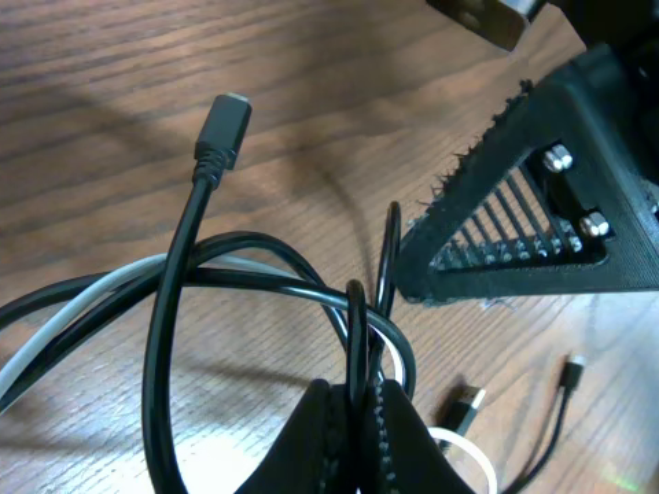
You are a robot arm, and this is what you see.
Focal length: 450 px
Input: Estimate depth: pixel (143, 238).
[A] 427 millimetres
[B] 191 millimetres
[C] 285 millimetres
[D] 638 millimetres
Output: [B]
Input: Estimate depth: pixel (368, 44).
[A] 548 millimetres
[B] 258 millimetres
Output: [B]
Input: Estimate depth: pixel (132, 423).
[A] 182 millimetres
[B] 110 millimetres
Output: [A]
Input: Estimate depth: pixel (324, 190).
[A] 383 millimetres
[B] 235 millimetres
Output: [B]
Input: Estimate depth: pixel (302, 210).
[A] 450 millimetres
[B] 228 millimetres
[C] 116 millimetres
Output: [B]
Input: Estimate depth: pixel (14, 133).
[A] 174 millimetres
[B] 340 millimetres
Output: [A]
